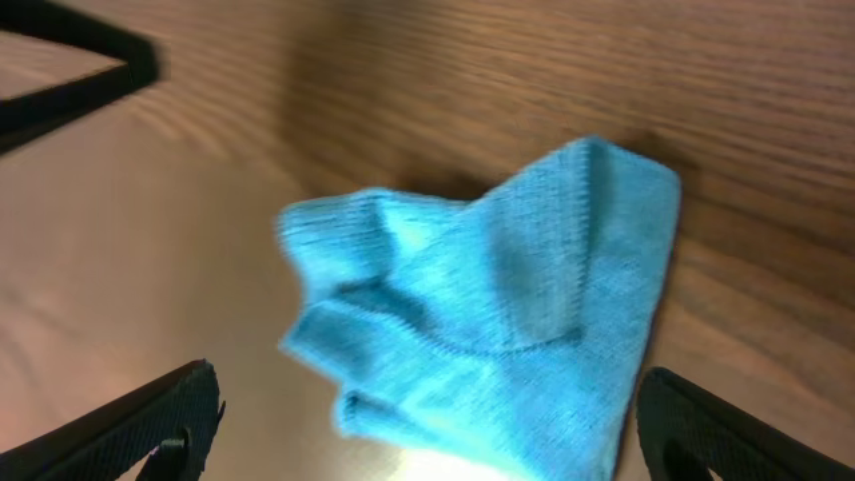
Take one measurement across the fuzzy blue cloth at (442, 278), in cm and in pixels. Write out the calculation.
True span ≈ 16.3 cm
Opposite edges: (281, 239), (648, 329)
Span in the image = √((648 - 281)² + (329 - 239)²) = 378 px
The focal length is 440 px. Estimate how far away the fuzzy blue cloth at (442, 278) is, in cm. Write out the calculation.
Depth = focal length × true span / span in the image = 440 × 16.3 / 378 = 19.0 cm
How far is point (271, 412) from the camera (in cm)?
26.3
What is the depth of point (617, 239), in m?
0.172
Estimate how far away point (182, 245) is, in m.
0.318
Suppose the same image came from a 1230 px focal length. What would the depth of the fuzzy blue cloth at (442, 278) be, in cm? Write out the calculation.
Depth = focal length × true span / span in the image = 1230 × 16.3 / 378 = 53.0 cm
